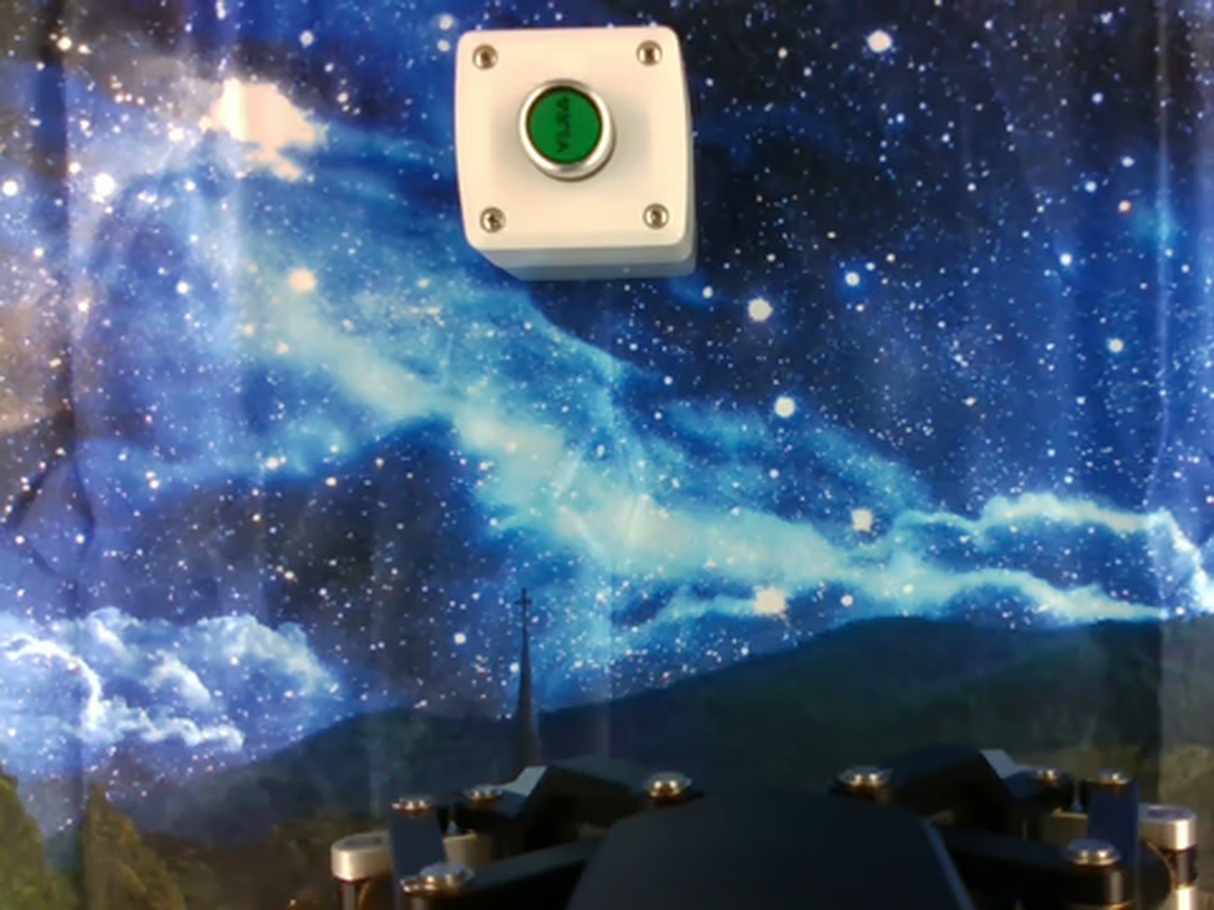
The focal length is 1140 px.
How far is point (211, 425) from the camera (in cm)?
43.6
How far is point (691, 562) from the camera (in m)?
0.44
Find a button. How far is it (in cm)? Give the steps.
Location: (565, 112)
Edges: (567, 82), (567, 178)
Span in the image = 178 - 82 = 96 px
True span ≈ 2.9 cm
Distance = focal length · true span / span in the image = 1140 · 2.9 / 96 = 34.4 cm
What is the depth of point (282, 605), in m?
0.44
